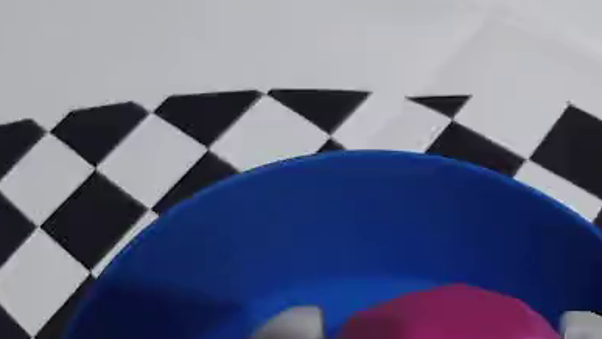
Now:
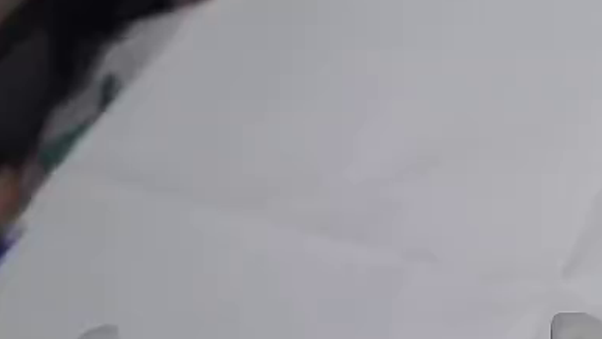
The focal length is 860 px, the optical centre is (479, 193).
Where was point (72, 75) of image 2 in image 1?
out of view
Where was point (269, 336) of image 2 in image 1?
out of view
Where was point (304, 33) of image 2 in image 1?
out of view
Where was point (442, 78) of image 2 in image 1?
out of view
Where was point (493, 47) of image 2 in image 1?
out of view
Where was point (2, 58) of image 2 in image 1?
out of view
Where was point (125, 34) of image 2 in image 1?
out of view
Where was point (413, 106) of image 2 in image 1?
out of view
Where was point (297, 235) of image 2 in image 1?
out of view
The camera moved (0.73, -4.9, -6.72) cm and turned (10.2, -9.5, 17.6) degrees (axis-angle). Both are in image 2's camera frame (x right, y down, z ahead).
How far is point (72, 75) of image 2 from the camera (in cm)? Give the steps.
Match in image 1: out of view, so can't triangulate
Estimated depth ~ 108.3 cm
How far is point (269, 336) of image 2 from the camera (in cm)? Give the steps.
Match in image 1: out of view, so can't triangulate
Estimated depth ~ 30.7 cm
